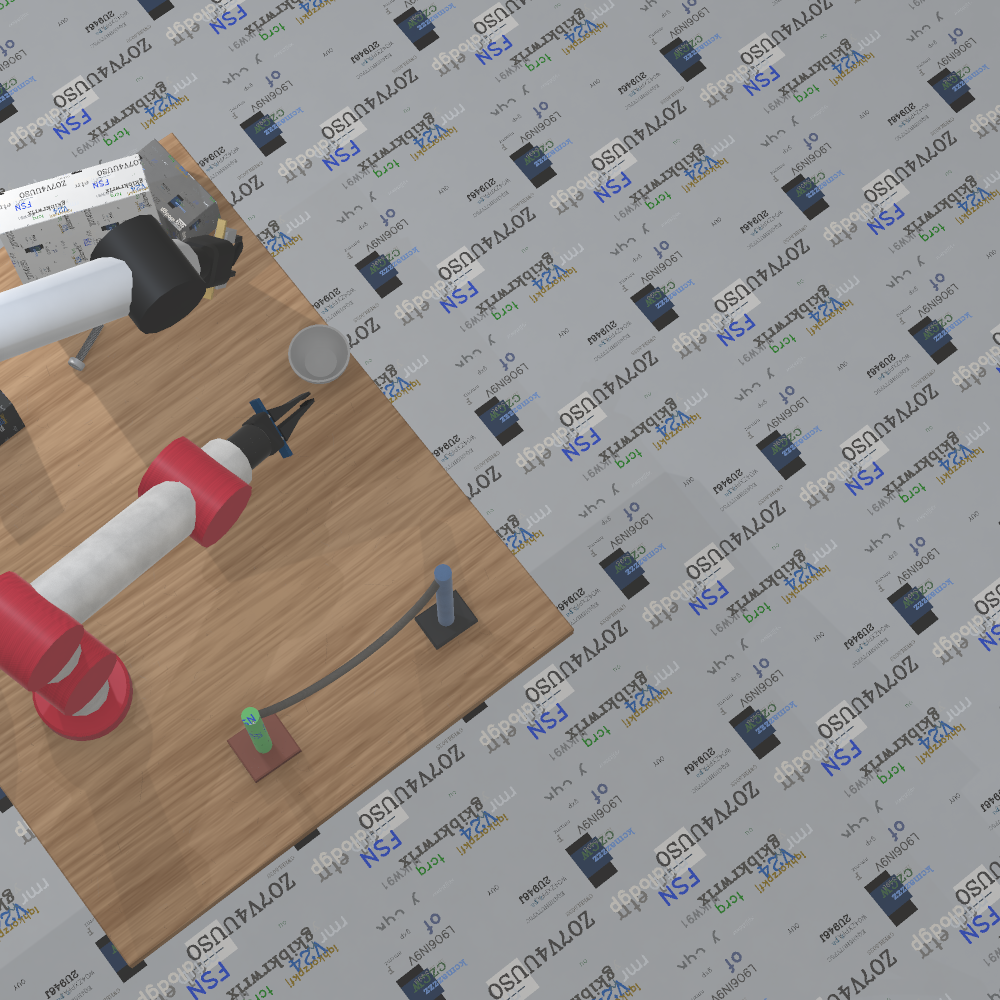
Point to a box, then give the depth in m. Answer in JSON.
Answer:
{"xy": [177, 195], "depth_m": 3.184}

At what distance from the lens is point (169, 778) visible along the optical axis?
3015mm

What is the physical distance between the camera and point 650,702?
3.996 m

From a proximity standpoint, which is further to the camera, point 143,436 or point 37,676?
point 143,436

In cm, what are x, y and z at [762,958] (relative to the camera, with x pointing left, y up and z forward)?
(-43.9, -76.7, 386.6)

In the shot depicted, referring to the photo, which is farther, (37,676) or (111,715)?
(111,715)

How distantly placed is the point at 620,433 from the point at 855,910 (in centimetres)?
93.0

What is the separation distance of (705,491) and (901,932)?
0.835 metres

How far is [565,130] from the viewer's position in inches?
170.19

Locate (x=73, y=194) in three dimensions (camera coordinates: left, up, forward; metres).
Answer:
(0.550, 0.394, 2.983)

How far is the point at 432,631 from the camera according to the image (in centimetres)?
306.1

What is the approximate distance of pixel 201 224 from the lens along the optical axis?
320.3 centimetres

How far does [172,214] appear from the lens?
3.175 meters

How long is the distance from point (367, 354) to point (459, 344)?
0.168 metres

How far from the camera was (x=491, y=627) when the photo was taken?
3.078 metres

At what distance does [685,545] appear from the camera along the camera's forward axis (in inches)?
160.68

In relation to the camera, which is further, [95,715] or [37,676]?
[95,715]

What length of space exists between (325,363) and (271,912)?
44.64 inches
